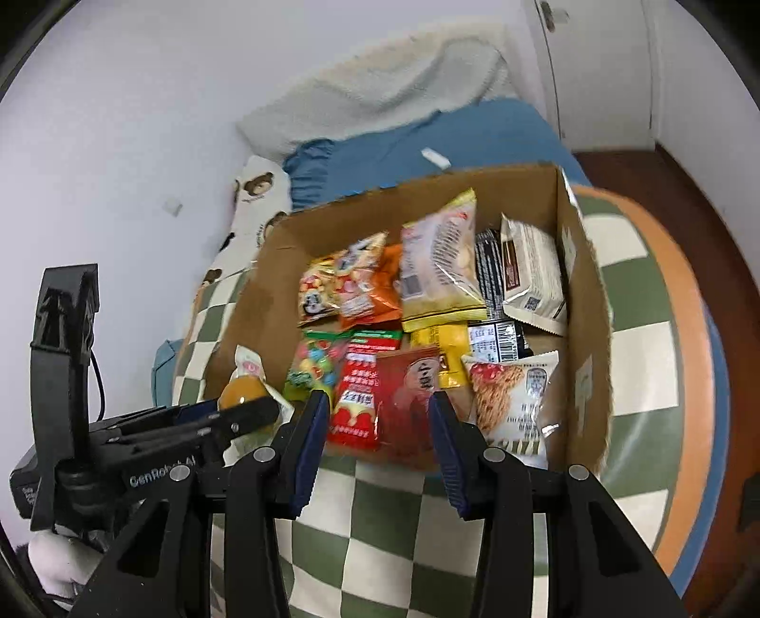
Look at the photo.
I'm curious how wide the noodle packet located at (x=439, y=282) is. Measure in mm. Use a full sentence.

Measured across, the noodle packet located at (x=439, y=282) comes to 68 mm.

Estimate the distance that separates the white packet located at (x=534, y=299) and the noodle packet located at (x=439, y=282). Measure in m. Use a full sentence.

Going straight from the white packet located at (x=534, y=299) to the noodle packet located at (x=439, y=282) covers 0.084 m.

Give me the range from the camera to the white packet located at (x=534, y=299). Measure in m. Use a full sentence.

The white packet located at (x=534, y=299) lies at roughly 0.222 m from the camera.

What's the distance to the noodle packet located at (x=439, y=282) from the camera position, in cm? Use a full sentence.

The depth of the noodle packet located at (x=439, y=282) is 23.7 cm.

